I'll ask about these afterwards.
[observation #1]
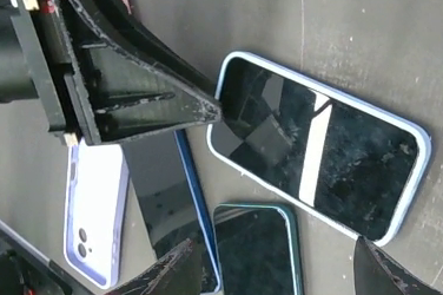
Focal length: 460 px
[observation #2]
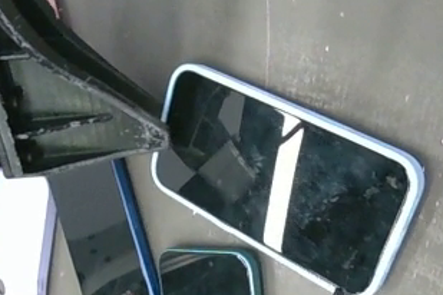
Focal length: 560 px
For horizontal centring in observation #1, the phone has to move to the left.
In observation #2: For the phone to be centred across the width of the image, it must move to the left.
